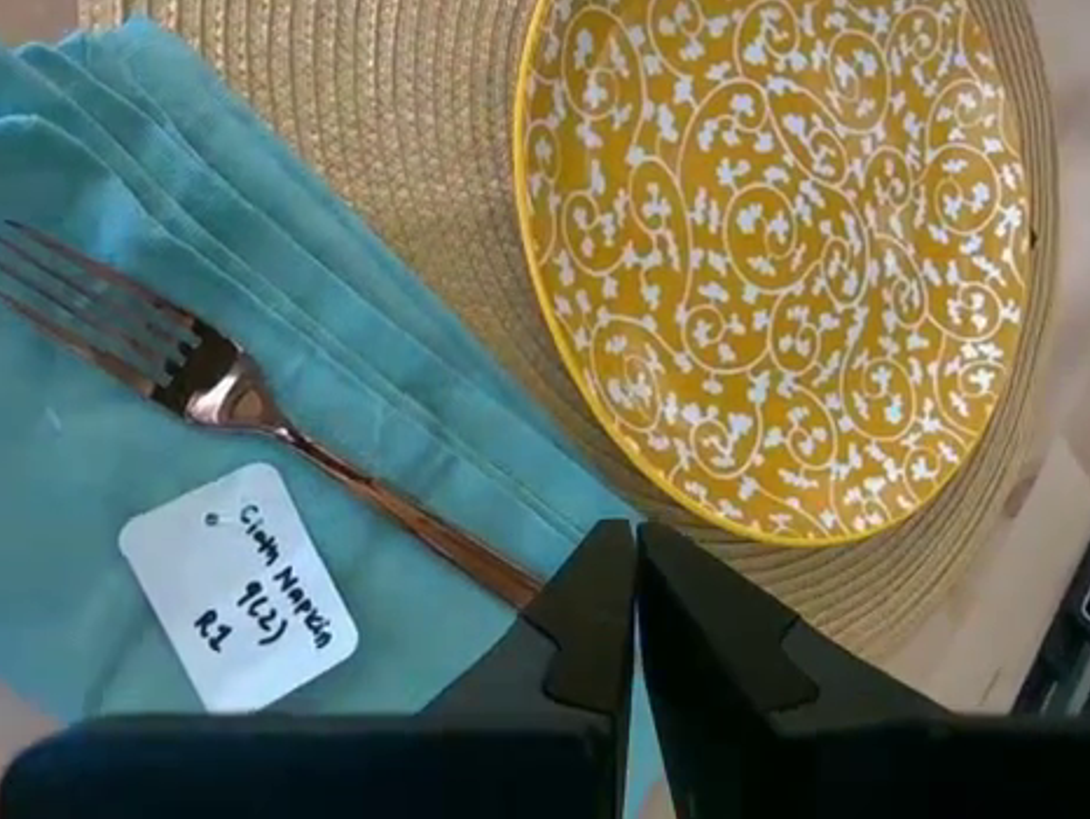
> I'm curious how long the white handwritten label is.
roughly 5.2 centimeters
